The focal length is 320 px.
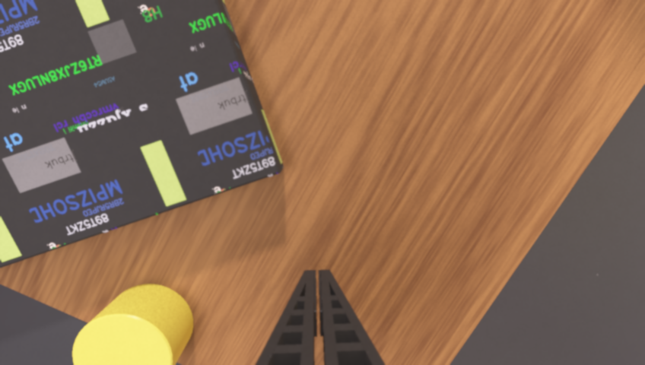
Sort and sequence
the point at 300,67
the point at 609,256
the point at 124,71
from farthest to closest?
the point at 609,256, the point at 300,67, the point at 124,71

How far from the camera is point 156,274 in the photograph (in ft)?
0.484

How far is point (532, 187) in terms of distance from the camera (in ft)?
0.487

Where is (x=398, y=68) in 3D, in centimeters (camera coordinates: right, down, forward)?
(3.2, -4.8, 13.6)

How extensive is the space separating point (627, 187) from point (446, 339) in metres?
0.111

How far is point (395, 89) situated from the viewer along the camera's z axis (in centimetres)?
13.8

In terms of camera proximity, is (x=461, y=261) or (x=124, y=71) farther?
(x=461, y=261)

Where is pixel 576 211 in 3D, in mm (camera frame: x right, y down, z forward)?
(119, 13, 152)

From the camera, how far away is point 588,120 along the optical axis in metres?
0.144

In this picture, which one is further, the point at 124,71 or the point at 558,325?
the point at 558,325

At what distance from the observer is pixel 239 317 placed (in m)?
0.153

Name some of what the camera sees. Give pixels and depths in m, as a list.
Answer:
- cylinder [137, 329]: 0.125 m

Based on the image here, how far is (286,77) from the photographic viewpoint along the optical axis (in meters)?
0.135

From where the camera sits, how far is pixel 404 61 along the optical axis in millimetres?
136

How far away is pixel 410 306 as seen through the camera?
0.156 metres

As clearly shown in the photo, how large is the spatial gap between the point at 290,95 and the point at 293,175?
0.034 metres

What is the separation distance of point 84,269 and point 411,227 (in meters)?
0.150

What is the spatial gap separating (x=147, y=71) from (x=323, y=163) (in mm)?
75
